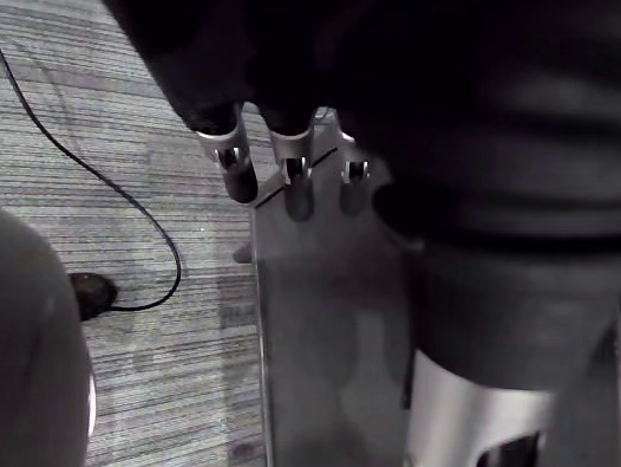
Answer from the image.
Camera-to-point at (406, 371) range?
[A] 17.7 cm
[B] 31.2 cm
[C] 10.1 cm
Answer: [A] 17.7 cm
hey which is further back, the point at (227, 176) or the point at (392, 231)
[A] the point at (227, 176)
[B] the point at (392, 231)
Answer: [A] the point at (227, 176)
closer one? the point at (600, 333) / the point at (383, 181)
[A] the point at (600, 333)
[B] the point at (383, 181)
Answer: [A] the point at (600, 333)
What's the z-distance of the point at (444, 319) from the camera?
[A] 22.6 cm
[B] 11.9 cm
[C] 43.2 cm
[D] 6.2 cm
Answer: [D] 6.2 cm
